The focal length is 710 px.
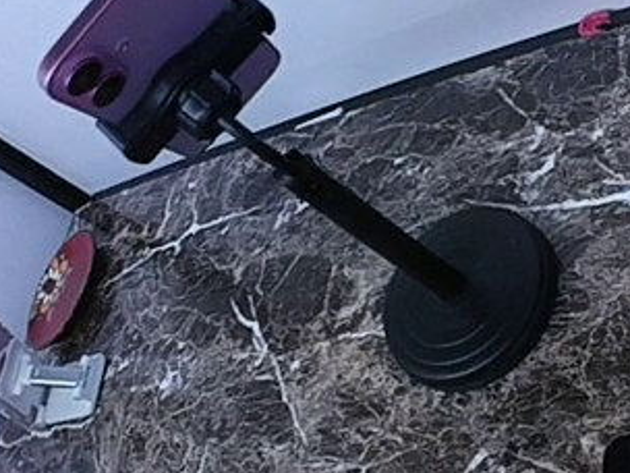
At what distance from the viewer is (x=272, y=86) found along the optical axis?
65.1cm

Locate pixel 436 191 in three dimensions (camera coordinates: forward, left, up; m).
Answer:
(0.472, -0.081, 0.030)

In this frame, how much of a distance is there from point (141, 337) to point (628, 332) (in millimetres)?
470

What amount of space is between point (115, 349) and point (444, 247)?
40.9 centimetres

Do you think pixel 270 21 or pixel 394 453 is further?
pixel 394 453

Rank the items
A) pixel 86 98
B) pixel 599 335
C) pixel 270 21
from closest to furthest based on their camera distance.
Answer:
pixel 86 98 → pixel 270 21 → pixel 599 335

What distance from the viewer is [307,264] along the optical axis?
0.534 m

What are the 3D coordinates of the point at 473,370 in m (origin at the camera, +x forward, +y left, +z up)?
(0.365, -0.083, -0.071)

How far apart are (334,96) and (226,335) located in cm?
23.2

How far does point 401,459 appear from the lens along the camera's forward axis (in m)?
0.387

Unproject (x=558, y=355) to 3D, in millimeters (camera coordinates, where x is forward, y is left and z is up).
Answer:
(346, -124, -62)

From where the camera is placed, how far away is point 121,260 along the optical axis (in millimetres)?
780

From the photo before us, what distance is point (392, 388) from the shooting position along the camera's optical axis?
0.417m

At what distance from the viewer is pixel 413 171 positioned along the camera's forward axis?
1.633ft

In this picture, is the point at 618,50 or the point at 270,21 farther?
the point at 618,50

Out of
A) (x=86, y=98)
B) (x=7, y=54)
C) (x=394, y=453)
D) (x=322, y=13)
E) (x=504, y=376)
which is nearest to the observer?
(x=86, y=98)

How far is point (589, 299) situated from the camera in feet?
1.143

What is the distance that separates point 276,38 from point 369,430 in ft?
1.101

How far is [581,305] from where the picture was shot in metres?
0.350

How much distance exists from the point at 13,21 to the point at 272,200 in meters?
0.338

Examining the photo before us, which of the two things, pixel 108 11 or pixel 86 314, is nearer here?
pixel 108 11

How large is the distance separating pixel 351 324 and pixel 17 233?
672 millimetres

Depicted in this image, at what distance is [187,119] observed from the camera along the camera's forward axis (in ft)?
0.917
